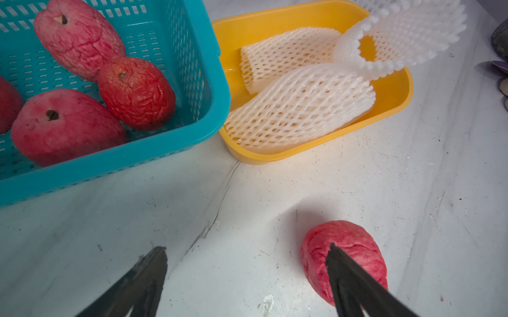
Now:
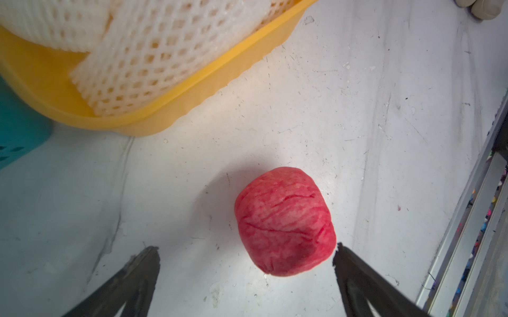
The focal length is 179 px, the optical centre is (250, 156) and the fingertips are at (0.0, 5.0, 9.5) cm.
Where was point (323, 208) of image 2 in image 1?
[383, 264]
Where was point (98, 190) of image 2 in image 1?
[209, 191]
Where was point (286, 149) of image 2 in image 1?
[346, 207]
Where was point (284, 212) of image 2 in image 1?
[353, 255]
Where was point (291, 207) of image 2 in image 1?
[359, 253]
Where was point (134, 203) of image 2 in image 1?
[228, 208]
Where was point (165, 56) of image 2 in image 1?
[294, 124]
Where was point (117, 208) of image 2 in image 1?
[217, 207]
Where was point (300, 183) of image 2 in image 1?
[366, 238]
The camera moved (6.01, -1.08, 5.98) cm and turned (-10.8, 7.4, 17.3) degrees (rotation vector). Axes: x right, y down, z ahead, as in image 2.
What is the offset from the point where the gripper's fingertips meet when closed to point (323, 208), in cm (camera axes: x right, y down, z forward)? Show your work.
In image 1: (383, 264)
Lens distortion: small
Corrected for the turn = (383, 264) rotated by (10.8, -7.4, -17.3) degrees = (360, 182)
Shift in x = 360 - 323 = 37 px
Pixels from centre = 360 - 250 = 110 px
Depth = (focal length * move right - pixels from centre * move ahead) / shift = (179 * 6.01 - 110 * 5.98) / 37 = (1075.79 - 657.8) / 37 = 417.99 / 37 = 11.3 cm
Right of the camera: about 4.7 cm
Down from the camera: about 3.1 cm
From the fingertips = (right, down, depth) - fingertips = (4.7, 3.1, 11.3) - (0.0, 5.0, 9.5) = (4.7, -1.9, 1.8) cm
Between the fingers? no
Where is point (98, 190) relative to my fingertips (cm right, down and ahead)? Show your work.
In image 1: (209, 191)
Lens distortion: small
Corrected for the turn = (209, 191) rotated by (10.8, -7.4, -17.3) degrees = (193, 172)
Shift in x = 193 - 98 = 95 px
Pixels from centre = 193 - 250 = -57 px
Depth = (focal length * move right - pixels from centre * move ahead) / shift = (179 * 6.01 - (-57) * 5.98) / 95 = (1075.79 - (-340.86)) / 95 = 1416.65 / 95 = 14.9 cm
Right of the camera = (x - centre x) * depth / focal length = (98 - 250) * 14.9 / 179 = -12.7 cm
Down from the camera = (y - centre y) * depth / focal length = (190 - 156) * 14.9 / 179 = 2.8 cm
From the fingertips = (right, down, depth) - fingertips = (-12.7, 2.8, 14.9) - (0.0, 5.0, 9.5) = (-12.7, -2.2, 5.4) cm
Between the fingers? no
